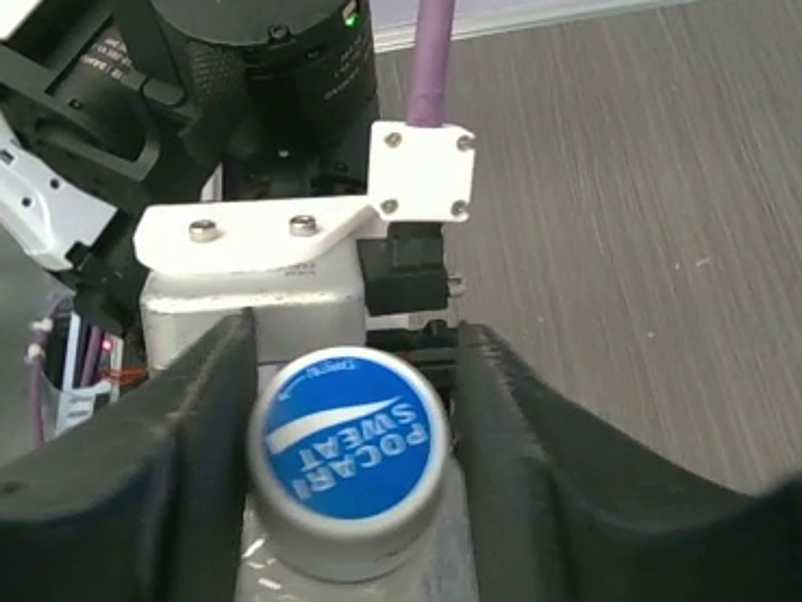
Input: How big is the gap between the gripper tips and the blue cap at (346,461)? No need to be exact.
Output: Approx. 3 centimetres.
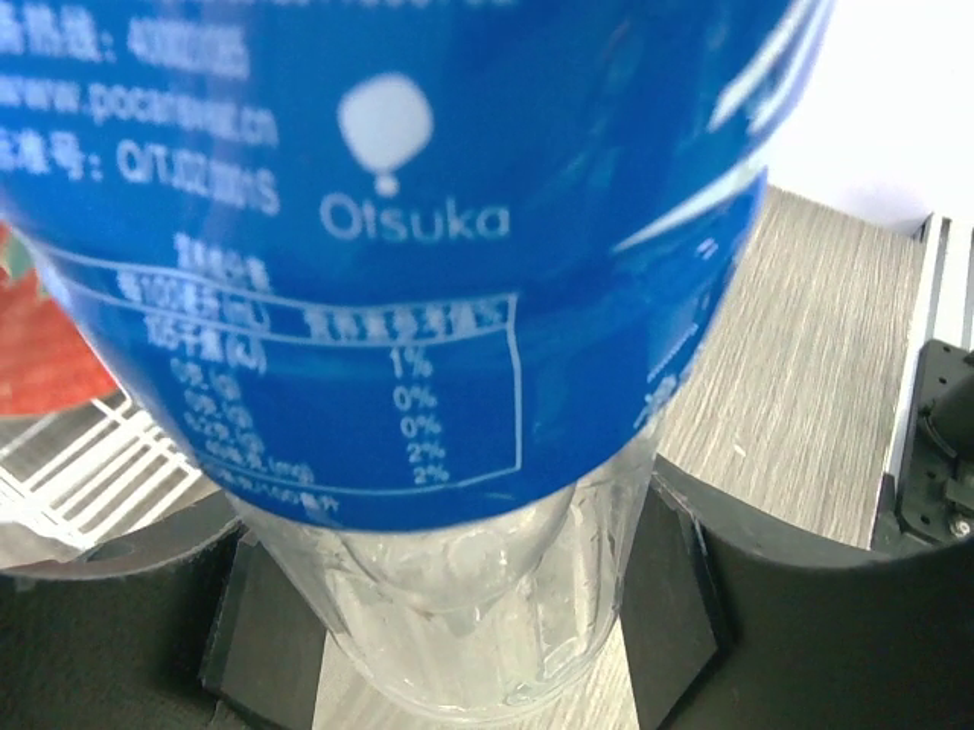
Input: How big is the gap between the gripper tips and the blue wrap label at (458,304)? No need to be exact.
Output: Approx. 10 centimetres.
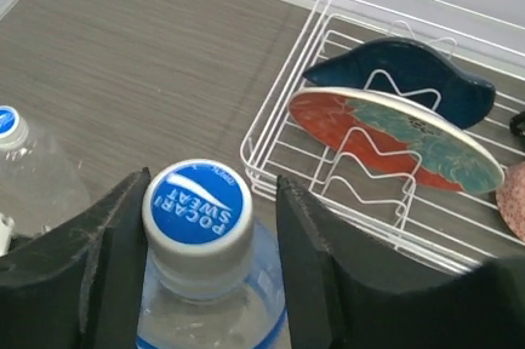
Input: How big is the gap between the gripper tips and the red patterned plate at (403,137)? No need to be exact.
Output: Approx. 38 centimetres.
